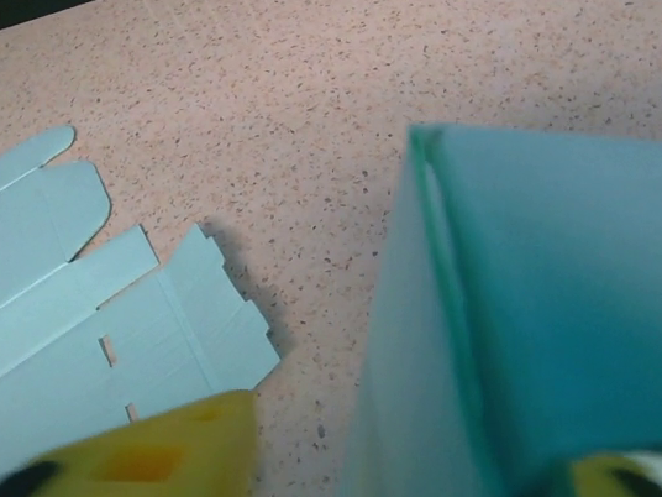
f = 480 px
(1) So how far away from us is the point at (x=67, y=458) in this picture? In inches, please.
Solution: 2.6 in
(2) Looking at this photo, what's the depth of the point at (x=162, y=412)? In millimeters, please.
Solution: 241 mm
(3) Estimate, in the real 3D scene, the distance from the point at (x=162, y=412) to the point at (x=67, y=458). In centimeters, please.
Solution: 19.0 cm
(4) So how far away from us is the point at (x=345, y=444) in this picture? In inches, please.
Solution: 8.5 in
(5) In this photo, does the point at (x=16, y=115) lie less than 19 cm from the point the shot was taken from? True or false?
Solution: False
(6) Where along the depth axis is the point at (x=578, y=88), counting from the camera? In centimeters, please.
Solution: 27.1 cm
